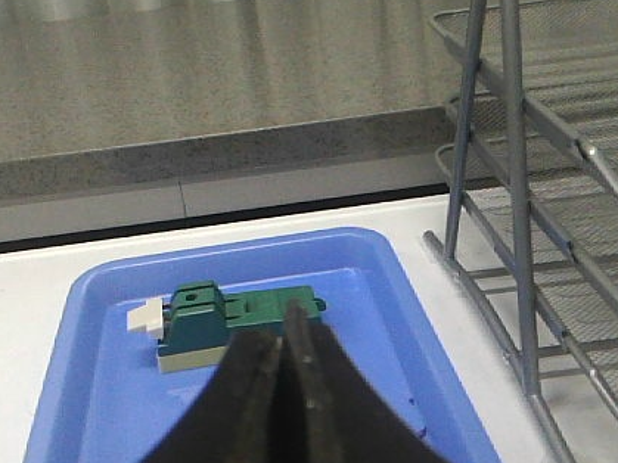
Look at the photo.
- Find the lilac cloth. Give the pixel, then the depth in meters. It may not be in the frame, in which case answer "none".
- none
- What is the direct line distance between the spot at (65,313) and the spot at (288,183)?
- Approx. 0.259 m.
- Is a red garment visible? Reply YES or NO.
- NO.
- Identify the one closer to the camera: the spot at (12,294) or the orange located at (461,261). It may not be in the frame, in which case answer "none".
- none
